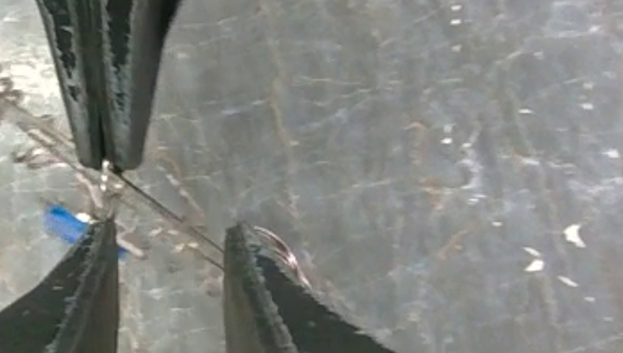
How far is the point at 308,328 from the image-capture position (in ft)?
0.310

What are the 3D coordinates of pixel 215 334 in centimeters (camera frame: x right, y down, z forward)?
(-4.5, 7.2, 35.6)

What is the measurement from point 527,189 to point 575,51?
7.6 cm

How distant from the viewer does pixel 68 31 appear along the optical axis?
131 mm

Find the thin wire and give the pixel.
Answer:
(185, 230)

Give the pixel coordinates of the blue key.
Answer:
(63, 223)

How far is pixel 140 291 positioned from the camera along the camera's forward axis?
351 mm

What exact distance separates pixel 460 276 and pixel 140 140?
0.256m

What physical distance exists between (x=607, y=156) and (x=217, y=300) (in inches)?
8.07

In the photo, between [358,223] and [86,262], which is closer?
[86,262]

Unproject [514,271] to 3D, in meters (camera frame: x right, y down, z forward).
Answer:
(0.094, 0.045, 0.391)

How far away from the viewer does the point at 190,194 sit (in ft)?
1.184

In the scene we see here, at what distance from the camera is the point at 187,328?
353mm

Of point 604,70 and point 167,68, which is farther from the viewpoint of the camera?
point 604,70

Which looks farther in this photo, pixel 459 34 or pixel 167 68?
pixel 459 34

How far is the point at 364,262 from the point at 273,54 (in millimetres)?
108

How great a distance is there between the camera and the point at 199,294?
1.169 ft

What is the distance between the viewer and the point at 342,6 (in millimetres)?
389

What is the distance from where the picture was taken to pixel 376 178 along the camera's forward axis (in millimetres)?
382
